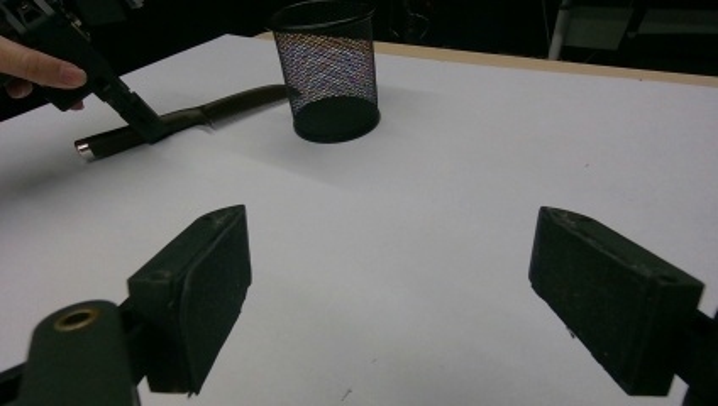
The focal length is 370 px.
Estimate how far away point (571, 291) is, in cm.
8.1
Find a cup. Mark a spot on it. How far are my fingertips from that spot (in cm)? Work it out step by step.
Where the fingertips would meet: pixel (387, 223), depth ≈ 11.2 cm
Cup: pixel (320, 29), depth ≈ 26.0 cm
Ahead = object depth − fingertip depth = 26.0 − 11.2 = 14.8 cm
Right of the fingertips ≈ -3.5 cm
Down from the fingertips ≈ -12.9 cm
Total distance = √(ahead² + right² + down²) = √(14.8² + (-3.5)² + (-12.9)²) = 19.9 cm
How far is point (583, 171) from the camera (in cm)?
26.0
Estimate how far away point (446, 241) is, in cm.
22.4
